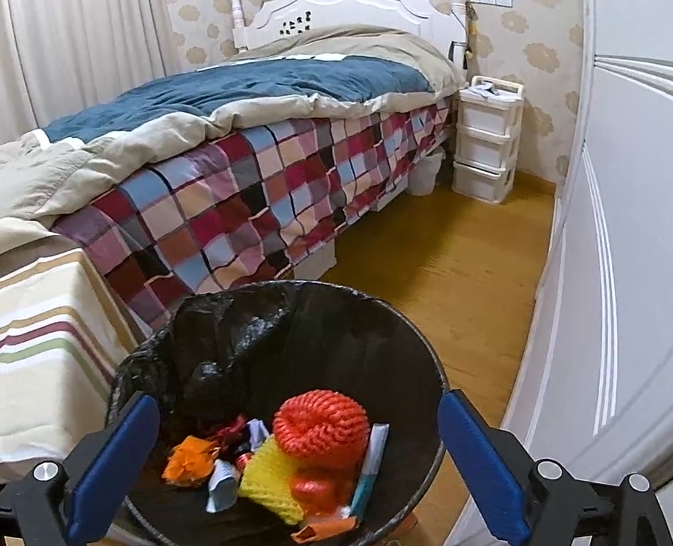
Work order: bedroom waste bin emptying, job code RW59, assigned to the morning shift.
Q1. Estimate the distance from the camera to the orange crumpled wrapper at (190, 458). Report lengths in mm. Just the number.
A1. 258

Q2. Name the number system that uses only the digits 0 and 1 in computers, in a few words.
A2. The binary system

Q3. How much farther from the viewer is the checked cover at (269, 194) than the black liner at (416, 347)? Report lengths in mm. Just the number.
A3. 450

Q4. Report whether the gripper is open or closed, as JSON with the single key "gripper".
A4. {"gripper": "open"}

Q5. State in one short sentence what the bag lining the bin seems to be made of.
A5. It seems to be made of thin, shiny plastic.

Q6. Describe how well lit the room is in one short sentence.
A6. The room is lit well enough to see both the bed and the floor clearly.

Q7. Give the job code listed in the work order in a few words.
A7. Job code RW59

